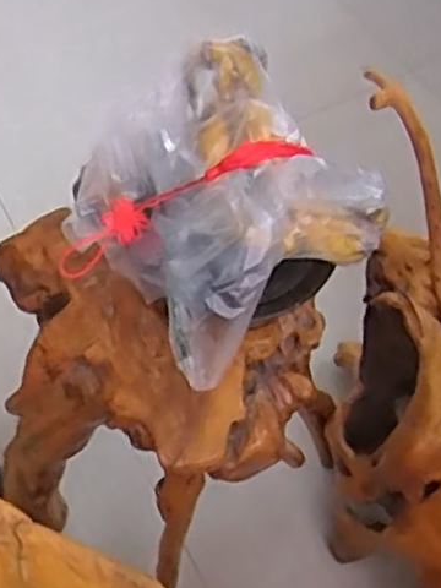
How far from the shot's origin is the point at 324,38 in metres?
1.73

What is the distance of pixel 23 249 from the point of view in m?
0.73

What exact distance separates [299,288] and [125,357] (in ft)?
0.54

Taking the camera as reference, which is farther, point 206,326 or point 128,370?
point 128,370

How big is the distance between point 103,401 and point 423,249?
363mm

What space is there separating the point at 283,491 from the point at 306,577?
111 millimetres

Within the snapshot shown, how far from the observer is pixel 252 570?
104.9 cm

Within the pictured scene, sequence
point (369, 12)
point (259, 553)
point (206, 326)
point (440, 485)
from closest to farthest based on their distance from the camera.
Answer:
point (206, 326) < point (440, 485) < point (259, 553) < point (369, 12)

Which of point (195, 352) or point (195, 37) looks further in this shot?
point (195, 37)

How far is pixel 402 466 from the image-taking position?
80.2 centimetres

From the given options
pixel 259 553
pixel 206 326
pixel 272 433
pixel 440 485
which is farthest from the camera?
pixel 259 553

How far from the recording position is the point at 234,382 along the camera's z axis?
665mm

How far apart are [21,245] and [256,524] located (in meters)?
0.55

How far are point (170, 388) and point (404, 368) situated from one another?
44.2cm

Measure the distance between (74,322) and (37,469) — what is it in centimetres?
27.6

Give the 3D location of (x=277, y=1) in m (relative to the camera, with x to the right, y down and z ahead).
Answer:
(0.143, -0.746, 1.893)

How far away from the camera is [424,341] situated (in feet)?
2.57

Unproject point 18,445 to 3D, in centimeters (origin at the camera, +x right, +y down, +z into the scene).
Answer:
(-21.4, 15.9, 86.6)

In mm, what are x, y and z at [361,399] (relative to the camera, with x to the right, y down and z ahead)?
(189, 140, 1032)

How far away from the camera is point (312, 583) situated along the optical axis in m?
1.04

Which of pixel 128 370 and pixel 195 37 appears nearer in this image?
pixel 128 370

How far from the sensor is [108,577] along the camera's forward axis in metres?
0.56

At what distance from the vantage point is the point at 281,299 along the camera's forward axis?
27.60 inches
